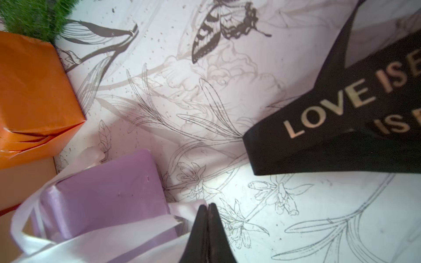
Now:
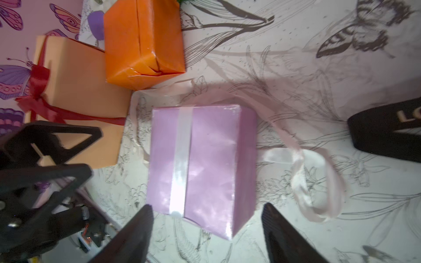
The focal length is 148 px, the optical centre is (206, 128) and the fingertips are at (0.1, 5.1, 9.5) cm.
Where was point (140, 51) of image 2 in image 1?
out of view
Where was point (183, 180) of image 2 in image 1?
out of view
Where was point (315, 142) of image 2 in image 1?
[227, 171]
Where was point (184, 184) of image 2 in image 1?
out of view
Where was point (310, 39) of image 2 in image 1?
[179, 41]
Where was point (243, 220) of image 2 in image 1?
out of view
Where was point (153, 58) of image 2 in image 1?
[12, 134]
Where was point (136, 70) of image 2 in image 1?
[10, 150]
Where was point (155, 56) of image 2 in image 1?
[11, 131]
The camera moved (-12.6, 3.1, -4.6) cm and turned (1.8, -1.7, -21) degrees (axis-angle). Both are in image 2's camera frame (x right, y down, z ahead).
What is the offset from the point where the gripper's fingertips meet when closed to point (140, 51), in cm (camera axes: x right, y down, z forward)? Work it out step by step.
Match in image 1: out of view, so can't triangulate
Estimated depth ≈ 22.9 cm
Right of the camera ≈ -10.3 cm
Down from the camera ≈ -11.2 cm
Offset = (right, down, depth) - fingertips = (-10.3, -11.2, 22.9) - (0.1, 5.1, 9.5) = (-10.4, -16.3, 13.4) cm
Between the fingers? no
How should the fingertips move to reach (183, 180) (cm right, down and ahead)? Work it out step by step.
Match in image 1: out of view, so can't triangulate
Estimated depth ≈ 17.9 cm
Right of the camera ≈ -2.8 cm
Down from the camera ≈ 5.8 cm
Offset = (right, down, depth) - fingertips = (-2.8, 5.8, 17.9) - (0.1, 5.1, 9.5) = (-2.9, 0.7, 8.4) cm
Between the fingers? no
